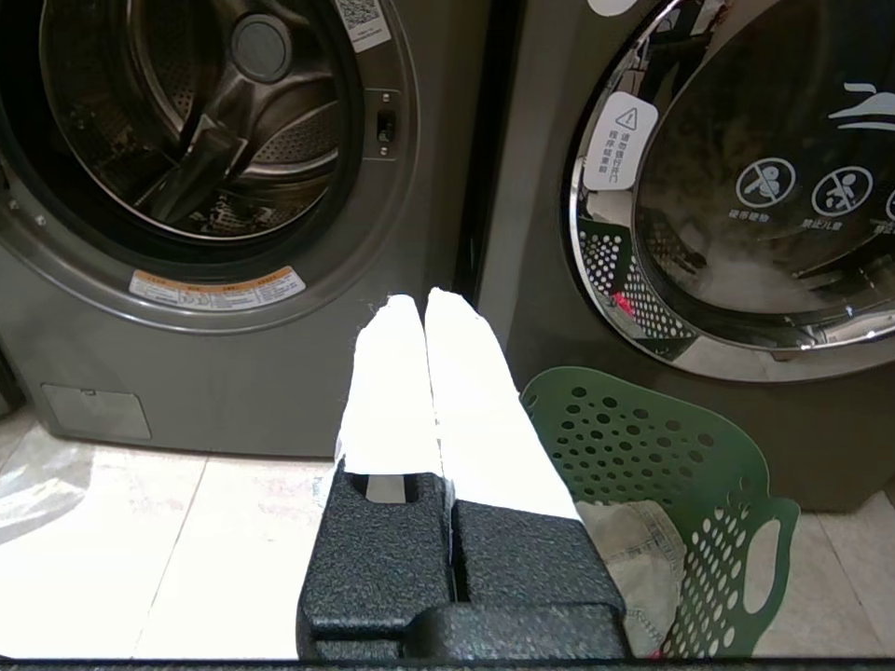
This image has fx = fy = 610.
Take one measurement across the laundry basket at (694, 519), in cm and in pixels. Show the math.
Physical span ≈ 32.4 cm
Opposite edges: (604, 373), (764, 632)
Span in pixels = √((764 − 604)² + (632 − 373)²) = 304 px
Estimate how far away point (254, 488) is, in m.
1.006
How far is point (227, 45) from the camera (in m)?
1.104
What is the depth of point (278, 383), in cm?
92.2
